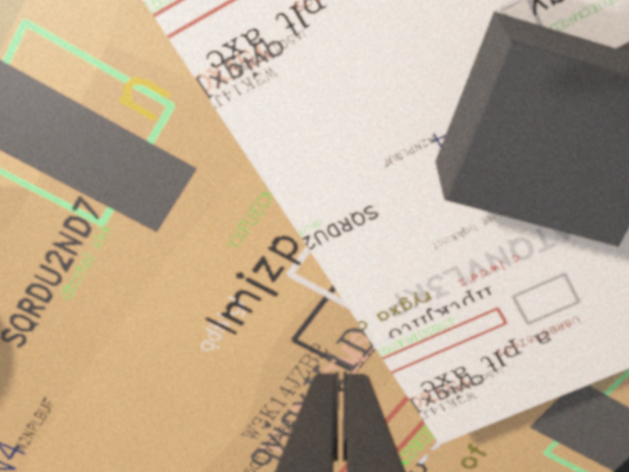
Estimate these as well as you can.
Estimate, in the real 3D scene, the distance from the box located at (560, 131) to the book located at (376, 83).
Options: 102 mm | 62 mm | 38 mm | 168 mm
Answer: 62 mm
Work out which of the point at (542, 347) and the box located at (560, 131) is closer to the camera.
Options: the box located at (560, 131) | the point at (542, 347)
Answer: the box located at (560, 131)
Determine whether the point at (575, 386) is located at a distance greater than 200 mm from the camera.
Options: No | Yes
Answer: Yes
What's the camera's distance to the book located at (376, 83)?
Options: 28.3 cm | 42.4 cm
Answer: 28.3 cm
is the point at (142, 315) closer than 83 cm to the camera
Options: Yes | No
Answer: Yes
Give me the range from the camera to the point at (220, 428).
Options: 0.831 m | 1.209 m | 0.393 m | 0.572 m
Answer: 0.393 m
